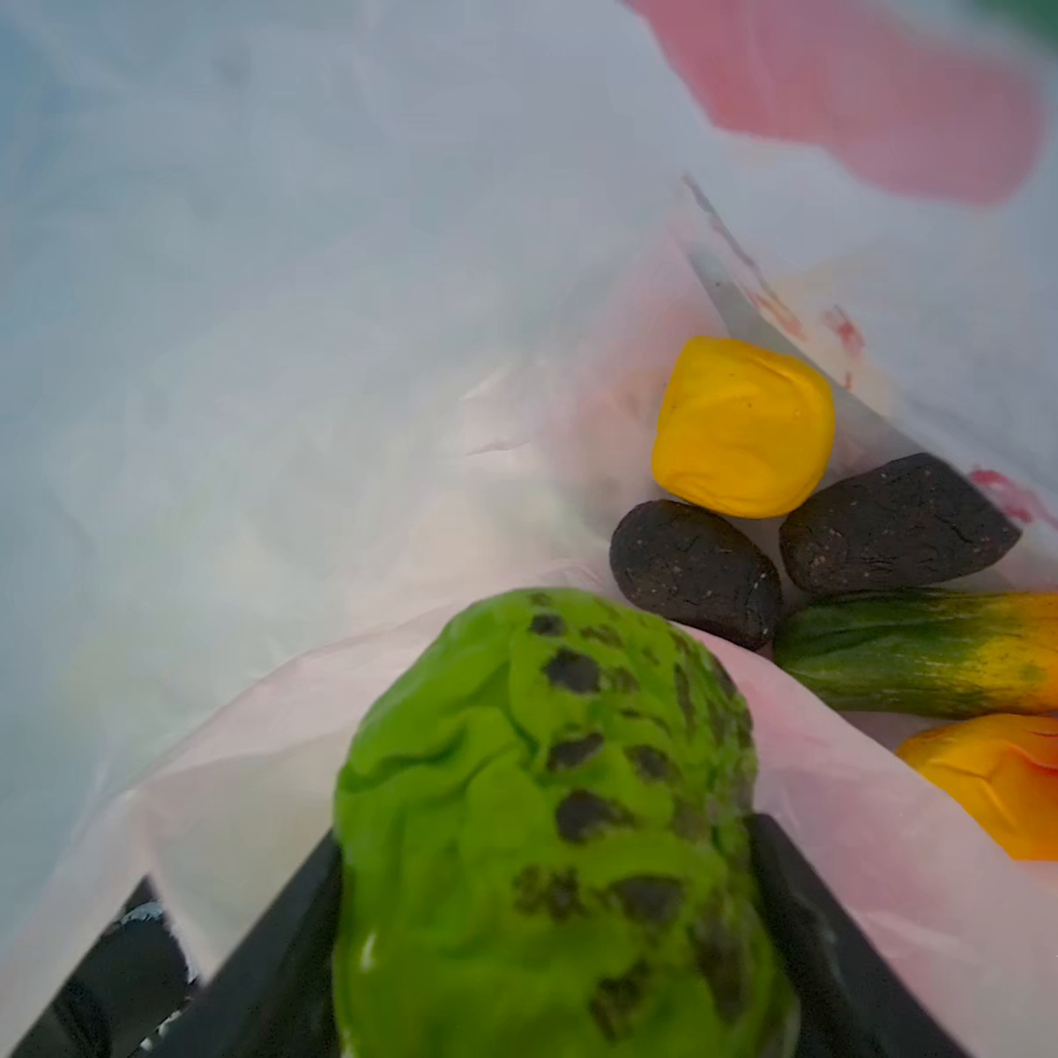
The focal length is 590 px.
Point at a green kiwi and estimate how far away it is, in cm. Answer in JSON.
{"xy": [545, 805], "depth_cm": 7.1}
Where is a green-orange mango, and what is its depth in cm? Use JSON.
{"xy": [957, 651], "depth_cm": 22.0}
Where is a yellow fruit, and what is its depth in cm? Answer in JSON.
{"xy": [741, 426], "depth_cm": 22.9}
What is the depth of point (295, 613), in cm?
35.9
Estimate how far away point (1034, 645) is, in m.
0.215
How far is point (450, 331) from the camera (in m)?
0.327
